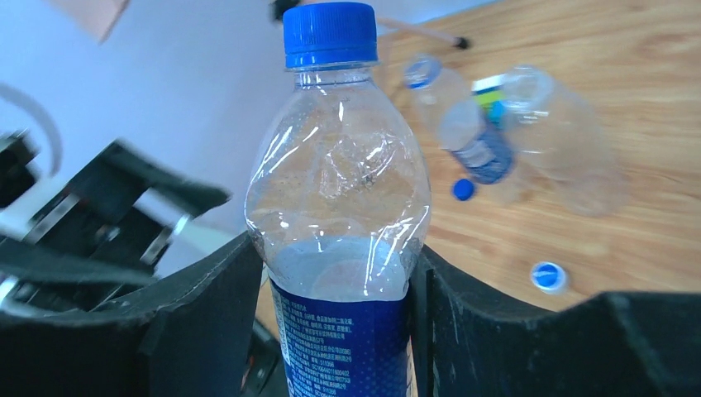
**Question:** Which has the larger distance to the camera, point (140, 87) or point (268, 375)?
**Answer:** point (140, 87)

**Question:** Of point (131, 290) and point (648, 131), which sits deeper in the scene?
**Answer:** point (648, 131)

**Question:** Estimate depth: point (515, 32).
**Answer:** 56.2 cm

